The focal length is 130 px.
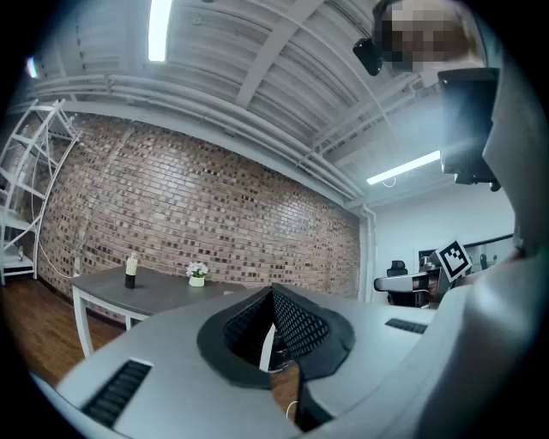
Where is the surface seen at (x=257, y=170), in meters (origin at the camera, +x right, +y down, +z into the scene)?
(-0.226, -0.677, 1.758)

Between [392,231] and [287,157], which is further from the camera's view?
[392,231]

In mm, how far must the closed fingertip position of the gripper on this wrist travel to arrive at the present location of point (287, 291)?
17

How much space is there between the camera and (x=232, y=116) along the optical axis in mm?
1283

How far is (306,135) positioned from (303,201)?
1051 mm

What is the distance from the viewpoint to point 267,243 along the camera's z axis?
1622 mm

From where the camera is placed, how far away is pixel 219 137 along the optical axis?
4.992ft

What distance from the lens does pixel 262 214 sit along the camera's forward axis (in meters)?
1.669

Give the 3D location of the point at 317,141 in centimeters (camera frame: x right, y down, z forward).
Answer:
(61.3, -106.5, 160.5)

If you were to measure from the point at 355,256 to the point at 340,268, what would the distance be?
76.9cm

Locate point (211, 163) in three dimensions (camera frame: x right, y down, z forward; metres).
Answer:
(-0.761, -0.670, 1.426)

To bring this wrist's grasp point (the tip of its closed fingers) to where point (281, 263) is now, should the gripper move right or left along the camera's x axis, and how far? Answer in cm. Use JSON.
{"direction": "right", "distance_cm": 9.9}

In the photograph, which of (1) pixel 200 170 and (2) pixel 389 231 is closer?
(1) pixel 200 170

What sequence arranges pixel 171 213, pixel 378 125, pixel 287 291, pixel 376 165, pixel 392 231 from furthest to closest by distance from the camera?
pixel 392 231
pixel 376 165
pixel 378 125
pixel 171 213
pixel 287 291

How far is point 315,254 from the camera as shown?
2.036 metres

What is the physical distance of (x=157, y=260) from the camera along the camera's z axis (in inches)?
37.99

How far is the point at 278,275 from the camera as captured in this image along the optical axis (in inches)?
63.60

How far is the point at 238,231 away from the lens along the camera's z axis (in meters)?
1.458

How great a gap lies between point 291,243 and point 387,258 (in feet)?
7.454

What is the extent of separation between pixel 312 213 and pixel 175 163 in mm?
2107

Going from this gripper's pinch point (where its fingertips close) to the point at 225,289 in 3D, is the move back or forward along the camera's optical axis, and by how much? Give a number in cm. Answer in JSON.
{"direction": "forward", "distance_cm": 93.5}

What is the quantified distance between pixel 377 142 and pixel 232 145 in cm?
202.6

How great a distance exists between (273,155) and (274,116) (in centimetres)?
59.4

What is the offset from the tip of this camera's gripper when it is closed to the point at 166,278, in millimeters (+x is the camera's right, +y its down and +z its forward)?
(-940, 473, 768)

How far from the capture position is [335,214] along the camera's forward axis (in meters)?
2.569

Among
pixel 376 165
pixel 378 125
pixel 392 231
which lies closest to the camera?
pixel 378 125

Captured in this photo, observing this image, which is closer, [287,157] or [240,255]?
[240,255]
